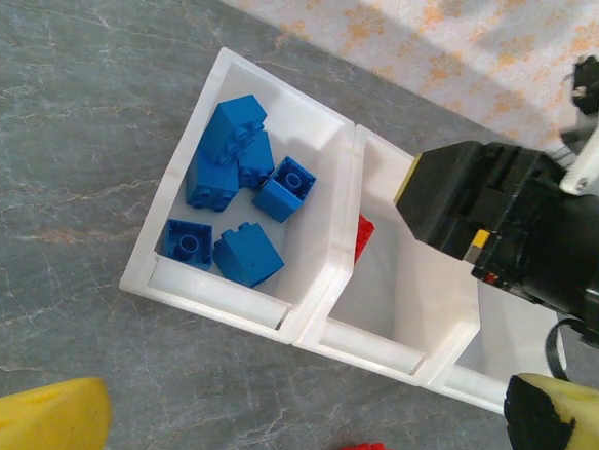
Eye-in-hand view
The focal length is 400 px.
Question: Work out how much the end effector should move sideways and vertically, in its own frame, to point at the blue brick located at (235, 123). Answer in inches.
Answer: Move 1.8 in left and 1.2 in up.

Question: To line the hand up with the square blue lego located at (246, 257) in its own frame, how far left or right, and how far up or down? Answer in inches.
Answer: Move 1.6 in left and 2.3 in down.

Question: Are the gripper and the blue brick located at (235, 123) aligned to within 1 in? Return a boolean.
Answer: False

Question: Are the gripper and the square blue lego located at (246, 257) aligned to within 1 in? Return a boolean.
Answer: False

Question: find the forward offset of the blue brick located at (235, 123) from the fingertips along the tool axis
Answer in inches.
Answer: Estimated 8.1 in.

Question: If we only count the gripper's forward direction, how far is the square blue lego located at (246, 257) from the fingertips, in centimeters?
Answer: 18.4 cm in the pointing direction.

